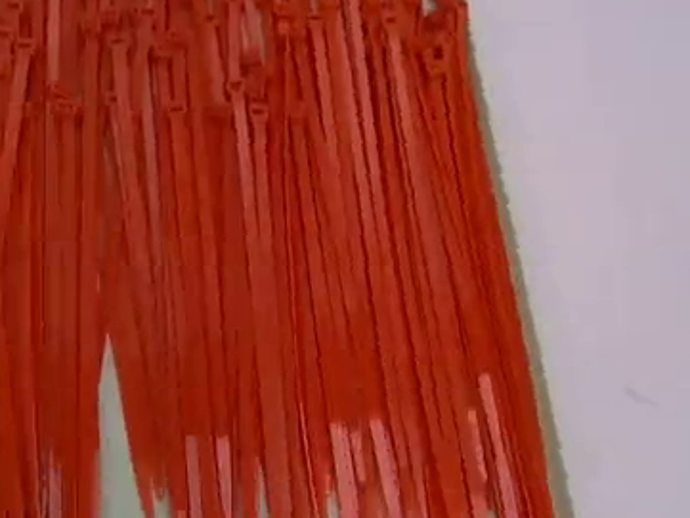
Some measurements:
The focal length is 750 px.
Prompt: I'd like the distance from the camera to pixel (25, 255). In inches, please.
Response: Approximately 12.2 in.

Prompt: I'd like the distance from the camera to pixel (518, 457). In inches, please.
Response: Approximately 12.8 in.

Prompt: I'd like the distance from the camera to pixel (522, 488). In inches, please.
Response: Approximately 12.6 in.

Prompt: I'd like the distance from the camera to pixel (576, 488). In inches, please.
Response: Approximately 13.1 in.

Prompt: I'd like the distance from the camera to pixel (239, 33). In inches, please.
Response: Approximately 15.1 in.

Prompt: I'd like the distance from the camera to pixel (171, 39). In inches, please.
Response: Approximately 14.5 in.

